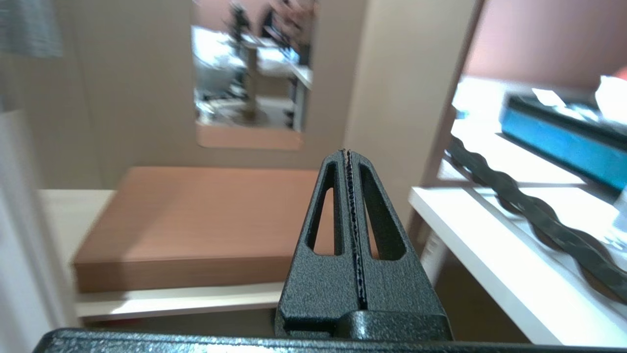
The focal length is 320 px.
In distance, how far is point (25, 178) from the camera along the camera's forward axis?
0.411 metres

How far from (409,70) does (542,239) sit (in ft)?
1.357

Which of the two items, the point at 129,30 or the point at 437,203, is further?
the point at 129,30

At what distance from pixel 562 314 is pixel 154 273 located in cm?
71.5

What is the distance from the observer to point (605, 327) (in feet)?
1.241

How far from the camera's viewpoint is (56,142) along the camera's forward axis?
0.920 m

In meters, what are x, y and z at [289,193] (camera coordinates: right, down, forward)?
(-0.080, 0.051, 0.969)

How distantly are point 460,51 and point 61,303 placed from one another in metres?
0.779

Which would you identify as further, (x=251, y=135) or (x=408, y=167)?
(x=251, y=135)

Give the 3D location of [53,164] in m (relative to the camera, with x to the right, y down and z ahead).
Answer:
(-0.795, -0.038, 0.947)

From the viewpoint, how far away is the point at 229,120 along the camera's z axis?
1044mm

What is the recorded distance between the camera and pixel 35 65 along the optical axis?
825 mm

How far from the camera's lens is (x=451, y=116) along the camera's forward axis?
598 millimetres

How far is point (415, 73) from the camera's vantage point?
668mm

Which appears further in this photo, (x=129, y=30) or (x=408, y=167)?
(x=129, y=30)

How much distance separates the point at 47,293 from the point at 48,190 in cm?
65.6

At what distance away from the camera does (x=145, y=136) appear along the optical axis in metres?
0.969

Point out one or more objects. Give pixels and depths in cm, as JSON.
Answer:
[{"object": "blue box", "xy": [563, 132], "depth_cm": 83.0}]
